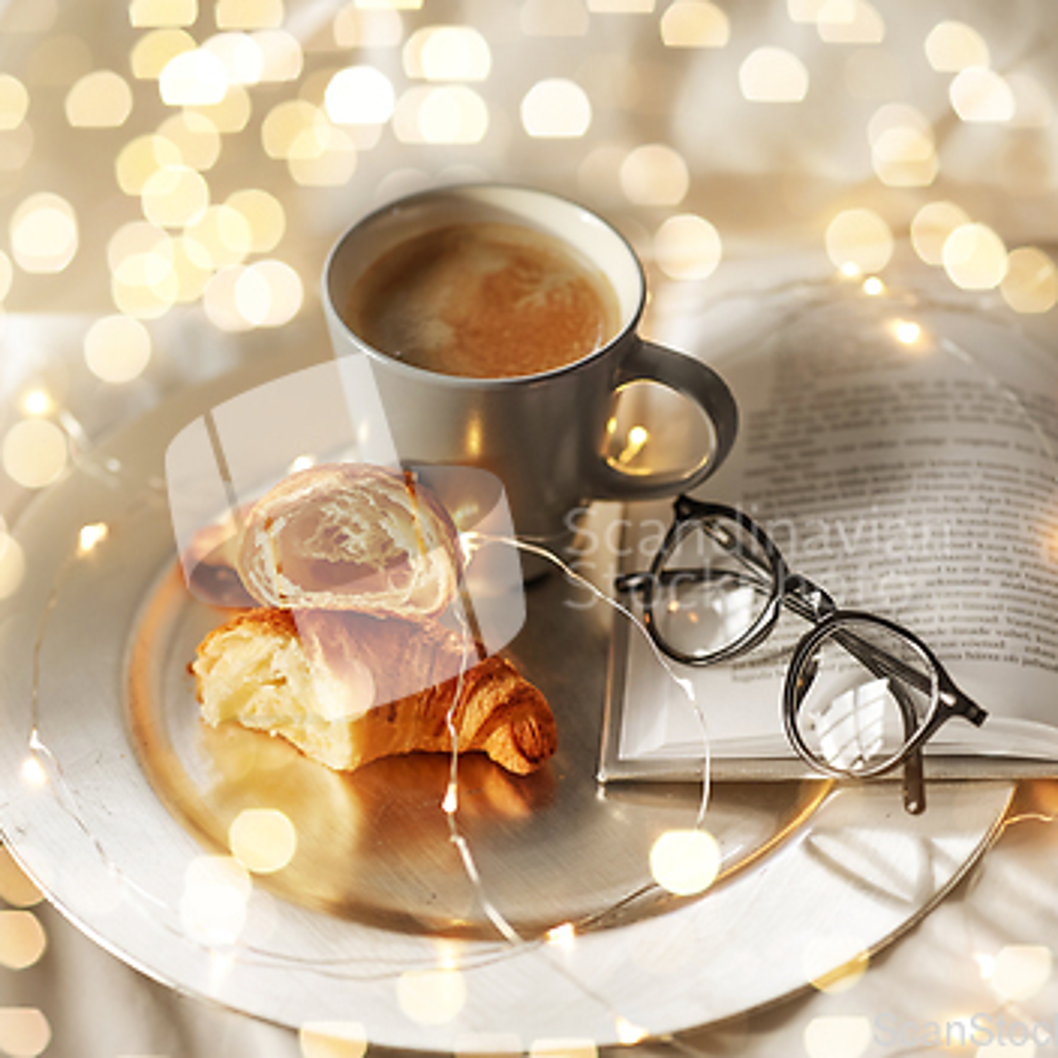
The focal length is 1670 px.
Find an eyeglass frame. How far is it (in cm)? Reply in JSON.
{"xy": [807, 644], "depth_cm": 53.4}
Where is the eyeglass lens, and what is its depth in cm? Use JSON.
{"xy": [861, 698], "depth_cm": 52.9}
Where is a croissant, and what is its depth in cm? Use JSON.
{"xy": [371, 689], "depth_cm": 50.0}
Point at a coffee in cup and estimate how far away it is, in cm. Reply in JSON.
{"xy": [512, 350], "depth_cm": 54.7}
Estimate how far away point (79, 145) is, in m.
0.697
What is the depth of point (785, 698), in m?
0.525
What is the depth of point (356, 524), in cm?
50.4
